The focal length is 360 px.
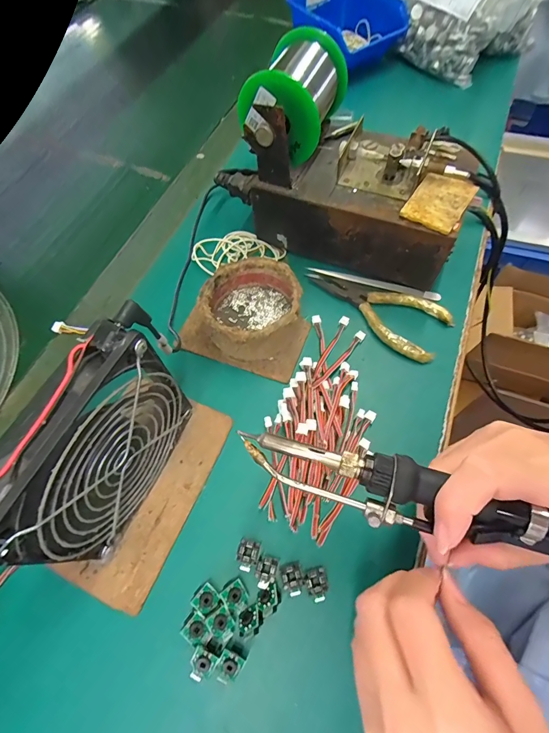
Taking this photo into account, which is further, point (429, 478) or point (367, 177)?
point (367, 177)

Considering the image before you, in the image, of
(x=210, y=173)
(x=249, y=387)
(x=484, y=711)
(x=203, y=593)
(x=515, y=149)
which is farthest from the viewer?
(x=515, y=149)

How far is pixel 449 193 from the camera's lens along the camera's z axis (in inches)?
11.36

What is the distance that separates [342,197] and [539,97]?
120.8cm

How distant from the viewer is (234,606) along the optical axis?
228mm

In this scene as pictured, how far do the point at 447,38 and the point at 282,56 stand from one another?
1.009 feet

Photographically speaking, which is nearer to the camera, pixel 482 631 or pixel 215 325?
pixel 482 631

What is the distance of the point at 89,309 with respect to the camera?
0.343m

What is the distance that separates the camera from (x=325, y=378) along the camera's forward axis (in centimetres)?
29.1

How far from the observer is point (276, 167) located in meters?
0.296

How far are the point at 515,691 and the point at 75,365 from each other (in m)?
0.243

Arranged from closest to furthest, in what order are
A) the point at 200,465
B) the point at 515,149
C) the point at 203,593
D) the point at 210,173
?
the point at 203,593 → the point at 200,465 → the point at 210,173 → the point at 515,149

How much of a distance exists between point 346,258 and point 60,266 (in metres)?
0.309

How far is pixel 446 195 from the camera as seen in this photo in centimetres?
28.8

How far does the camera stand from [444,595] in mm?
176

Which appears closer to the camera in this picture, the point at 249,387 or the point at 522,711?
the point at 522,711

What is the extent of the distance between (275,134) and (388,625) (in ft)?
1.040

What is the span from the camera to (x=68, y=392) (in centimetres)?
17.2

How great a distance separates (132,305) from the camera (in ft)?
0.601

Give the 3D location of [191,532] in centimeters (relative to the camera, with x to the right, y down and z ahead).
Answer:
(-5.8, 11.7, 25.1)

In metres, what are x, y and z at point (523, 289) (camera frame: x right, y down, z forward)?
(0.568, -0.175, 0.814)

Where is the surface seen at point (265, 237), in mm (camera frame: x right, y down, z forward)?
(-9, -130, 360)

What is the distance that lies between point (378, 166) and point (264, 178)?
101 millimetres
